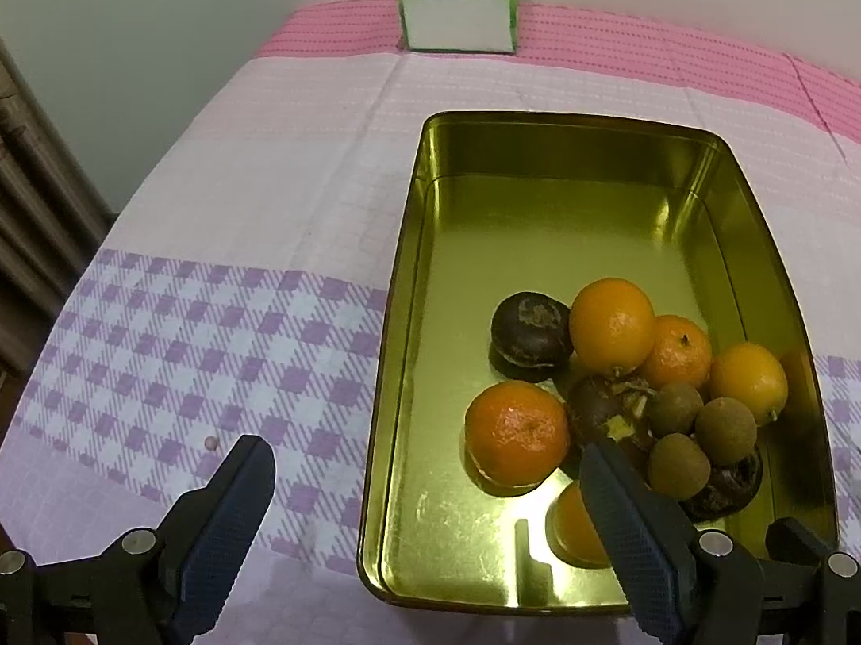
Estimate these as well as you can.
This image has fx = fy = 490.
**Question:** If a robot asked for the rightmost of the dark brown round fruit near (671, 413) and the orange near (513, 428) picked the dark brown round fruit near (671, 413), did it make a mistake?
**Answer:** no

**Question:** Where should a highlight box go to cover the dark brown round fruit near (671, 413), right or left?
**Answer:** right

